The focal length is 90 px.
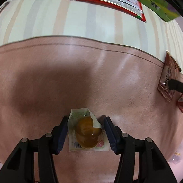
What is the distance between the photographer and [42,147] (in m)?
0.046

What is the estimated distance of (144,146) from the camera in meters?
0.050

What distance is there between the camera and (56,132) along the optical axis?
0.071 meters

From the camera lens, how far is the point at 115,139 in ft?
0.218

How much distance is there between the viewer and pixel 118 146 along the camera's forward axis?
5.8 cm

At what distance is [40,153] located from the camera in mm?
40

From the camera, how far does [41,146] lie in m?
0.046

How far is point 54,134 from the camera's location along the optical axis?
0.066 meters

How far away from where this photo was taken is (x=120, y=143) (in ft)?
0.201
